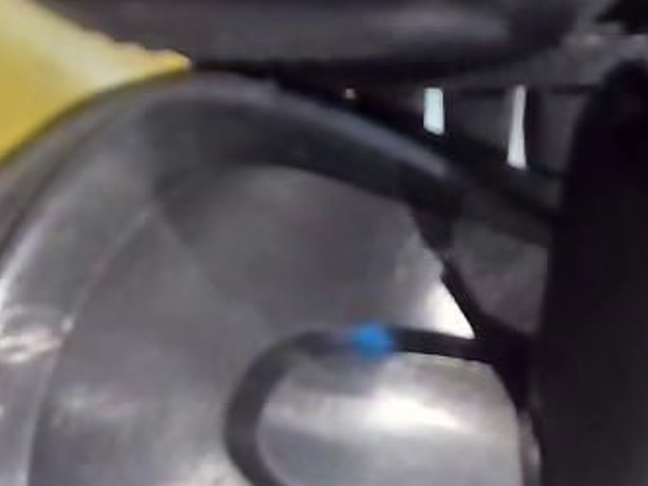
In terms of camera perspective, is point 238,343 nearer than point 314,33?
No

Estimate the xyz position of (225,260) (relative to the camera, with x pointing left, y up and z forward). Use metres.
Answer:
(0.014, -0.002, 0.090)

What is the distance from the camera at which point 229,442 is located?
0.097 meters

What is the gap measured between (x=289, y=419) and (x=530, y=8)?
0.236ft

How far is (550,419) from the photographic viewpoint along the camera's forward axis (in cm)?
6.5

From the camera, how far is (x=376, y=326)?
0.291 ft

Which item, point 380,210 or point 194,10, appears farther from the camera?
point 380,210

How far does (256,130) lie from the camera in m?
0.079

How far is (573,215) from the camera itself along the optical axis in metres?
0.058

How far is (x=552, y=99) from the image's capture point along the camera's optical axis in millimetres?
75

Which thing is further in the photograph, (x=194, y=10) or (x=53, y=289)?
(x=53, y=289)

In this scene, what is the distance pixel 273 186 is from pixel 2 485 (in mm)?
55

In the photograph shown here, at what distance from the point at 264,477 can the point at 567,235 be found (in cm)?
6.5

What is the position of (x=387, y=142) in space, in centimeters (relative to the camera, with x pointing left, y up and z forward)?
(-0.9, 1.3, 7.6)

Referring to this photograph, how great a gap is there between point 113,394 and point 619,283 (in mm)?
75

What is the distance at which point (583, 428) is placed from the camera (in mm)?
58

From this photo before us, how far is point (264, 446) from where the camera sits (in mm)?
97

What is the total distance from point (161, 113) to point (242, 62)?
13 millimetres

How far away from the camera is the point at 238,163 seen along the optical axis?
3.35 inches

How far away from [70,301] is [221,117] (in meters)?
0.036

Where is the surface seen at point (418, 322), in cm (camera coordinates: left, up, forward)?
(-1.4, -1.2, 8.7)
